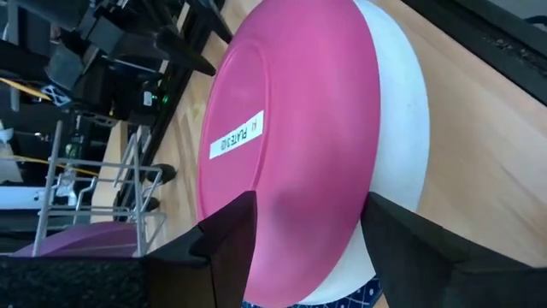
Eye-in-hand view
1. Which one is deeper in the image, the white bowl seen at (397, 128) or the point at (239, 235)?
The more distant is the white bowl seen at (397, 128).
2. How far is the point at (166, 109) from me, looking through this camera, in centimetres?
45.9 cm or so.
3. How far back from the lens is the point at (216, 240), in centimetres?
Roughly 6.6 cm from the viewpoint.
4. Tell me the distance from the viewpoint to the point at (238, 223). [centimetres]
The camera is 7.7 cm from the point at (238, 223).
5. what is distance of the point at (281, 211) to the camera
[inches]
That's 4.5 in.
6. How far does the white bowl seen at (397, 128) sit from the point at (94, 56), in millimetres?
208 mm
